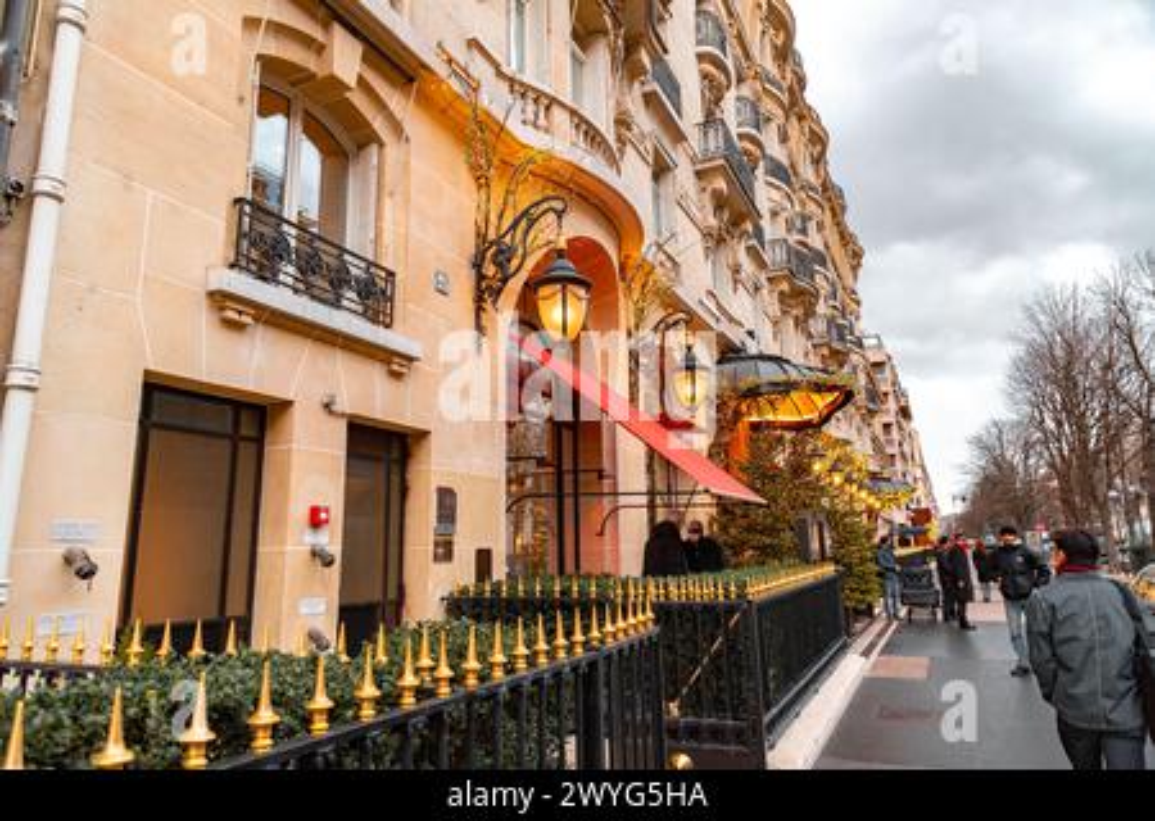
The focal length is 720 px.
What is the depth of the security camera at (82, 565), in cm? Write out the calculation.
Endpoints: (66, 548), (93, 581)
Real size ~ 23.1 cm
Apparent size = sqrt((93 - 66)**2 + (581 - 548)**2) = 43 px
Distance from the camera = focal length * real size / apparent size = 720 * 23.1 / 43 = 386.8 cm
